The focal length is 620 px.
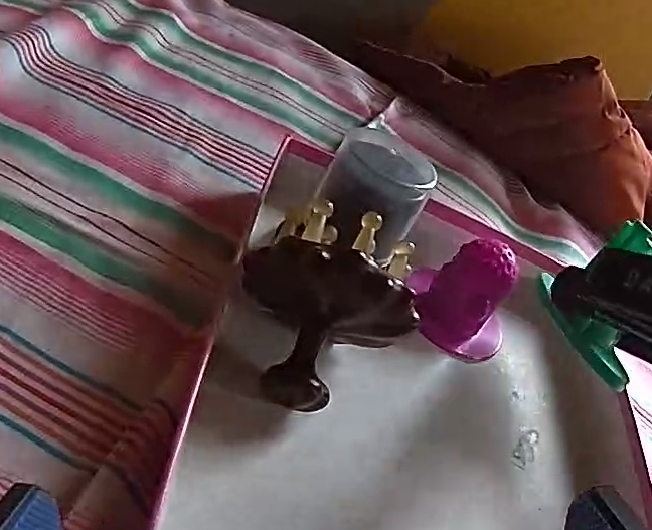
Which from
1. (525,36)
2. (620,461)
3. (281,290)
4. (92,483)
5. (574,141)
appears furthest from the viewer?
(525,36)

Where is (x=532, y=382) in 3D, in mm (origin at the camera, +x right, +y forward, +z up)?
(101, 284, -56)

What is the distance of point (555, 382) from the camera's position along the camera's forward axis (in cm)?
29.3

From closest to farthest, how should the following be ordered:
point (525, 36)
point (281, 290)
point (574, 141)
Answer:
1. point (281, 290)
2. point (574, 141)
3. point (525, 36)

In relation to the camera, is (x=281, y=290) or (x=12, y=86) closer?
(x=281, y=290)

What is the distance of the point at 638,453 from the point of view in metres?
0.236

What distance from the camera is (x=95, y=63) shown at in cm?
33.9

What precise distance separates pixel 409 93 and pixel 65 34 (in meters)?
0.269

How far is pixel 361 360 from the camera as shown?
9.73 inches

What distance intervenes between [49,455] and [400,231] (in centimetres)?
15.9

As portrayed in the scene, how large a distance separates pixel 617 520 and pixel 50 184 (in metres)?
0.250

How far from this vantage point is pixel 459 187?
0.405m

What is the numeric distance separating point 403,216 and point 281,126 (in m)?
0.147

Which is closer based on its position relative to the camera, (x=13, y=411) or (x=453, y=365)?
(x=13, y=411)

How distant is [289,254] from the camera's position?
198 millimetres

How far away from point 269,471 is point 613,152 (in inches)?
14.58

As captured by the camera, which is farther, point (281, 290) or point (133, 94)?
point (133, 94)

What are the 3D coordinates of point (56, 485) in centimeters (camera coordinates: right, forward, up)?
(-7.9, 16.1, -6.4)

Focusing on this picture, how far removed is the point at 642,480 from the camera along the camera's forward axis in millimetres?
226

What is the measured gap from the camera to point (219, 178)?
0.304m

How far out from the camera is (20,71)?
0.302 meters

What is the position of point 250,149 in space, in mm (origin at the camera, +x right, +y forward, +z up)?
(-41, 333, 64)

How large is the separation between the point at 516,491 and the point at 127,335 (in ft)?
0.538
